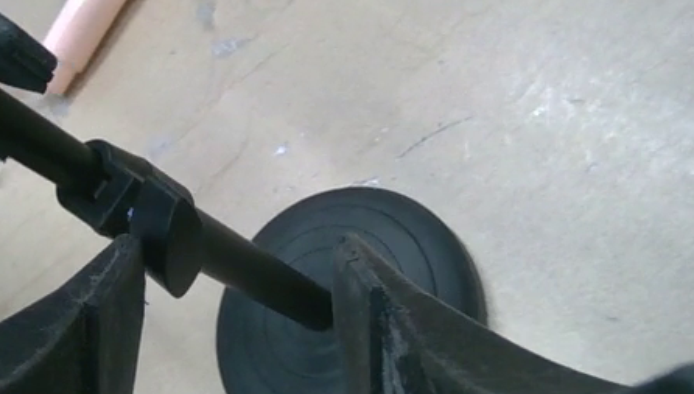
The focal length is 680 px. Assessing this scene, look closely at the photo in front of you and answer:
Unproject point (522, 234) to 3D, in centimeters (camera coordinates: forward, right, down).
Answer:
(26.2, 6.3, 1.4)

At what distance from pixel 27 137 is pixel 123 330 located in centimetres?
4.4

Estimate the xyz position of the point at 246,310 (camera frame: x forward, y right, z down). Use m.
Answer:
(0.287, -0.044, 0.048)

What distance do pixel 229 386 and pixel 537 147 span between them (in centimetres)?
15.6

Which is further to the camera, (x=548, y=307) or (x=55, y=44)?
(x=55, y=44)

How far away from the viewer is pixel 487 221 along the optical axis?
270 millimetres

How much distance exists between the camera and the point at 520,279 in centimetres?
25.5

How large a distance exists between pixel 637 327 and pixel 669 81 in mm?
90

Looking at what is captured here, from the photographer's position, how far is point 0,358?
2.98 inches

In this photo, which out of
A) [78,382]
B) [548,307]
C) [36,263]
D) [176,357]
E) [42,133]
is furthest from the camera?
[36,263]

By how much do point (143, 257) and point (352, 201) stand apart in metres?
0.15

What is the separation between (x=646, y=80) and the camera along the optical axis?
0.26m

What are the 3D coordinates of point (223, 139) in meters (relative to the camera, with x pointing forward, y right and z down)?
(0.351, -0.066, -0.030)

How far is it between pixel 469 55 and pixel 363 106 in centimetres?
5.1

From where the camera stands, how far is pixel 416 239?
0.26 m

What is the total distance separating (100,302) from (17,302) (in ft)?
1.06

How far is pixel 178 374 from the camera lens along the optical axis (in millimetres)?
305

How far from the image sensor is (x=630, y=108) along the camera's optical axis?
26.3cm

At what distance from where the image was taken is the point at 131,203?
0.489 ft

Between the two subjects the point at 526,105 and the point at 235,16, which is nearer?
the point at 526,105

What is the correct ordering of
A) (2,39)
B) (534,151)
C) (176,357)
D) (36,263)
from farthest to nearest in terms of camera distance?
(36,263), (176,357), (534,151), (2,39)

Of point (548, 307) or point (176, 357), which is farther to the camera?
point (176, 357)

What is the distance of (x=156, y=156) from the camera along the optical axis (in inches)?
14.52
